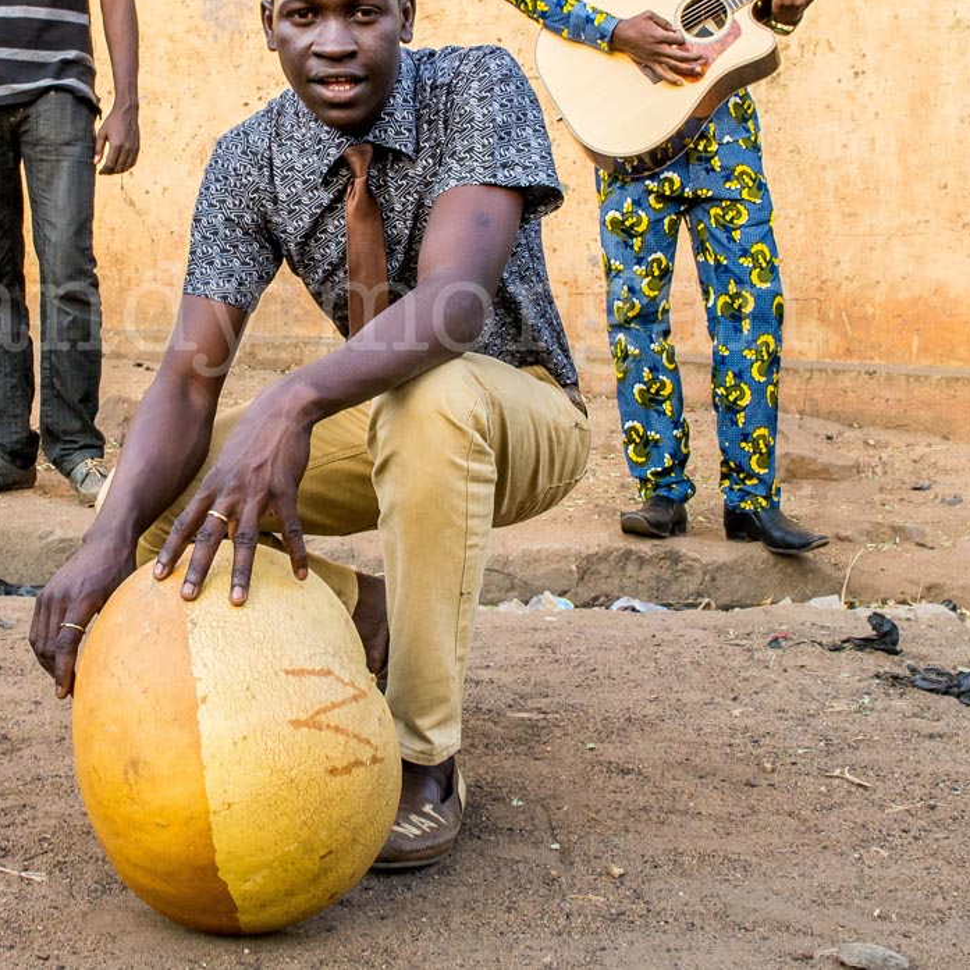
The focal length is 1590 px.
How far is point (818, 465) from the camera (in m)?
5.328
